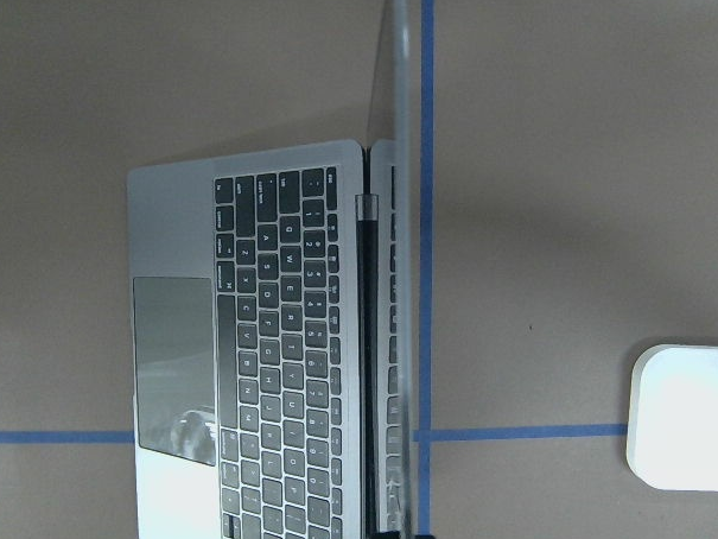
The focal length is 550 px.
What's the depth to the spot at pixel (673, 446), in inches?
around 17.7 in

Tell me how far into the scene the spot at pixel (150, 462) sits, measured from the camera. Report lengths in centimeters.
around 44.7 cm

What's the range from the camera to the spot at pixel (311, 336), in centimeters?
around 39.0 cm

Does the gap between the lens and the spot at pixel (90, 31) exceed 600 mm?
nope

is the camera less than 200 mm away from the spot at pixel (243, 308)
nope

